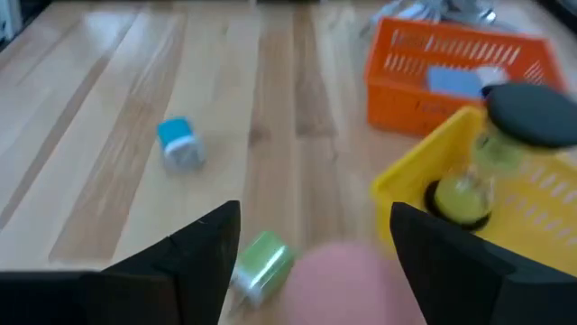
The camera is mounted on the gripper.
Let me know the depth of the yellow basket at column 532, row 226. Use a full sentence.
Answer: The distance between the camera and the yellow basket at column 532, row 226 comes out to 20.9 cm.
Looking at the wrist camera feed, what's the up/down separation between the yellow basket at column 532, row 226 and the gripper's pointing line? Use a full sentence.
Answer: In end-effector coordinates, the vertical delta from the gripper's pointing axis to the yellow basket at column 532, row 226 is 5.9 cm down.
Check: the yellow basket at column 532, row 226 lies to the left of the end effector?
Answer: no
